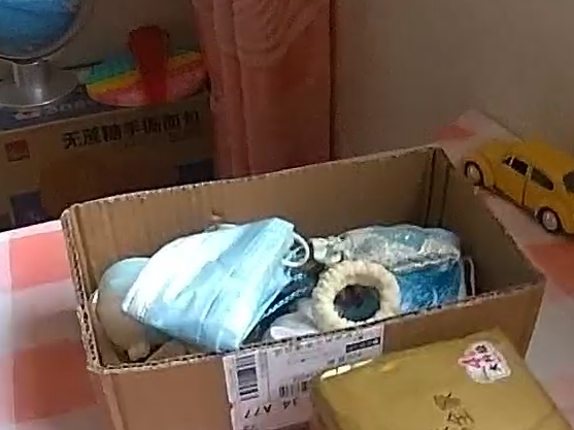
Should a rope on the cardboard box at pixel (x=169, y=404) be pulled leftwards to centre it in the frame?
no
Is it wrong to say that the blue face mask at pixel (x=204, y=288) sits left of the gold tissue pack at pixel (x=393, y=428) from the camera's point of view?
no
One person says the gold tissue pack at pixel (x=393, y=428) is left of the blue face mask at pixel (x=204, y=288) in the camera view; another says right. Which word did the correct person use: left or right?
right
